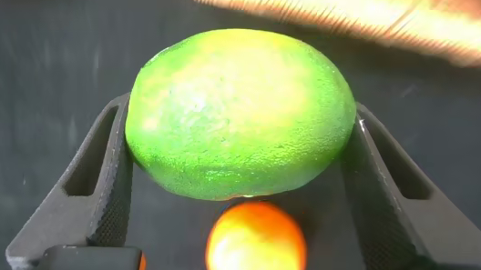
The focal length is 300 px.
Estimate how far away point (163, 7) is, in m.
0.218
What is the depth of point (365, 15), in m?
0.145
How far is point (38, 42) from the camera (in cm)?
23.5
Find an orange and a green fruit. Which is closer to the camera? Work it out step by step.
Orange: at (256, 244), depth ≈ 21.5 cm
Green fruit: at (242, 110), depth ≈ 8.3 cm
Comparison: 8.3 < 21.5
Closer to the camera: green fruit
